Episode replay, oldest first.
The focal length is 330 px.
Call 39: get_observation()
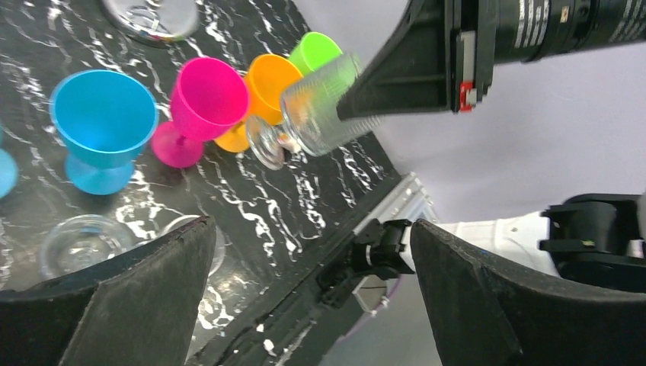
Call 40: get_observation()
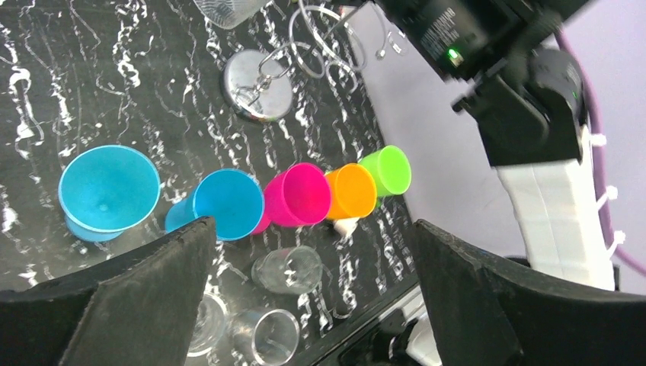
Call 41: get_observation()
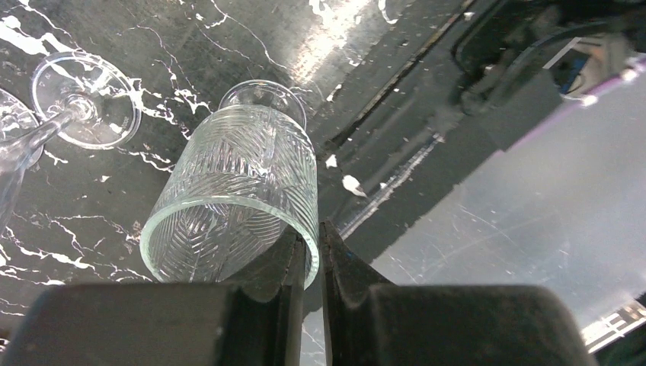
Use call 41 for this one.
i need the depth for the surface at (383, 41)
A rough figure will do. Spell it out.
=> twenty-four centimetres
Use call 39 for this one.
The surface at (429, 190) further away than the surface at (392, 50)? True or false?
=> true
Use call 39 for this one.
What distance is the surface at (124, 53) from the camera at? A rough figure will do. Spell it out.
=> forty-eight centimetres
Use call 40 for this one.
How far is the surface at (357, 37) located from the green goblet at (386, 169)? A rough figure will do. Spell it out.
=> forty-six centimetres
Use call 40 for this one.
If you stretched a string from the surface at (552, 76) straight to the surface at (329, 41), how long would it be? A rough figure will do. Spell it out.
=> sixty-six centimetres
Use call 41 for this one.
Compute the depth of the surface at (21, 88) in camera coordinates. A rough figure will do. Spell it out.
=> twenty-two centimetres
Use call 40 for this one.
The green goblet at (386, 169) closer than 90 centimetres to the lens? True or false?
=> true
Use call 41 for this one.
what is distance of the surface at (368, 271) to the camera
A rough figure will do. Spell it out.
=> nine centimetres
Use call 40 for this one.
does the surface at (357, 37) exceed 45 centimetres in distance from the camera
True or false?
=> true
